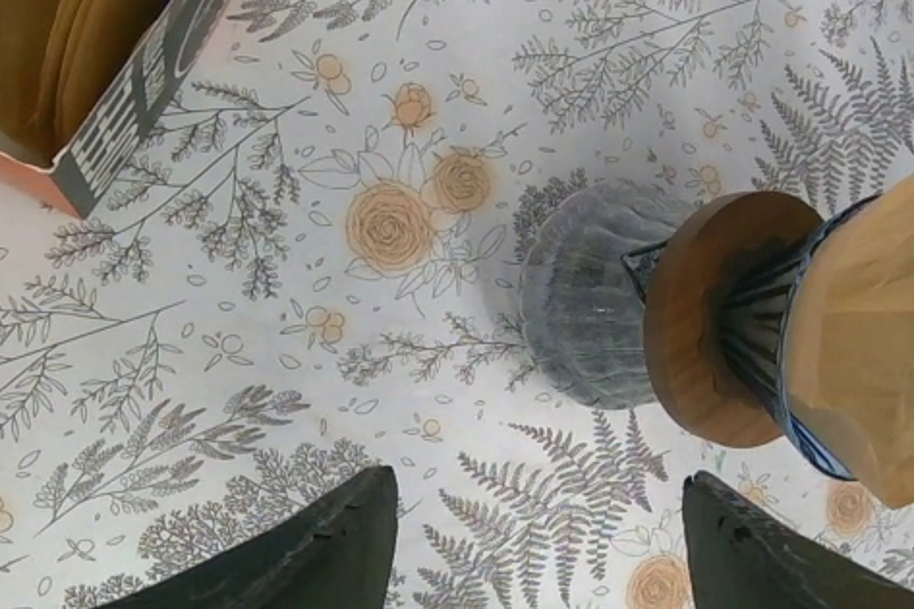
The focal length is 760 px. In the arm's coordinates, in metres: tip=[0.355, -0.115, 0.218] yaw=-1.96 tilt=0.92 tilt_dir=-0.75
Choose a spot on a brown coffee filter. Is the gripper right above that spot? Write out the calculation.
Brown coffee filter: pixel (911, 298)
Where the gripper would land: (342, 416)
Error right in the image ≈ 0.120 m
Error up in the image ≈ 0.044 m
Image right, in the arm's axes = (cos(yaw), sin(yaw)) = (cos(-1.96), sin(-1.96)) = (-0.379, -0.925)
Image up, in the arm's axes = (-sin(yaw), cos(yaw)) = (0.925, -0.379)
Move = error right × image right + error up × image up = 0.120 × (-0.379, -0.925) + 0.044 × (0.925, -0.379) = (-0.005, -0.128) m
New position = tip + move = (0.355, -0.115) + (-0.005, -0.128) = (0.350, -0.243) m
Length of the move = √((-0.005)² + (-0.128)²) = 0.128 m
Lined up (within 0.02 m)? 0.128 ≥ 0.02, so no
